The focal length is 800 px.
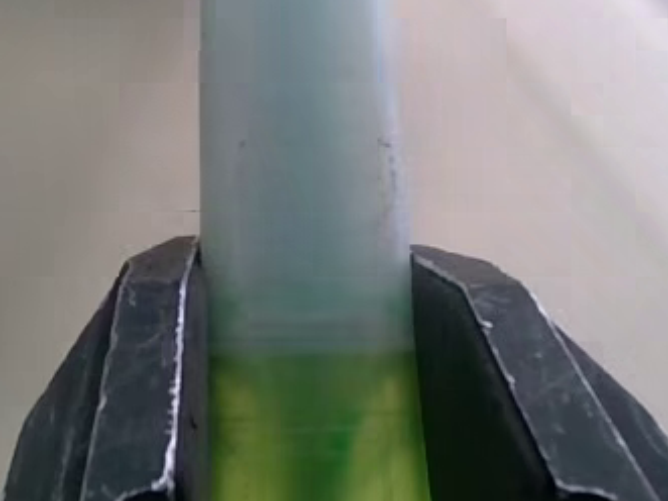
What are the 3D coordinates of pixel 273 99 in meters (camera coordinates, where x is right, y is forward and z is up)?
(-0.007, 0.091, 0.017)

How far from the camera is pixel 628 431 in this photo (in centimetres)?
6.7

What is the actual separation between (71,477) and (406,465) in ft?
0.122

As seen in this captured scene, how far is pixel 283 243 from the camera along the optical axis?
8.7 cm

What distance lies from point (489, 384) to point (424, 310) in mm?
17

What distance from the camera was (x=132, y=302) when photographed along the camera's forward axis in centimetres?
7.8

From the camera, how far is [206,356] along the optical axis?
0.270 feet

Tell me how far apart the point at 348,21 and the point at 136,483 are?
0.196ft

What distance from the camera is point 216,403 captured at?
0.083 metres

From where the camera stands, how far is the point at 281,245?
87 millimetres

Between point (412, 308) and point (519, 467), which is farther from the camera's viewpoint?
point (412, 308)

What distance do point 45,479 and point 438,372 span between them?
4.0 cm

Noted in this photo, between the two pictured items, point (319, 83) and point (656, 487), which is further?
point (319, 83)

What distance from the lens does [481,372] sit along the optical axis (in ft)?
0.241

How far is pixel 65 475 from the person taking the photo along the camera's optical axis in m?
0.060

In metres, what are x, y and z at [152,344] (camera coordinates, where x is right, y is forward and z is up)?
(-0.017, 0.072, -0.009)

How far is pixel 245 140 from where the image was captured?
0.090 metres

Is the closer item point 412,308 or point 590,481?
point 590,481

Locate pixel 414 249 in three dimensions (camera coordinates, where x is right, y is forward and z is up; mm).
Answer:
(9, 95, 0)
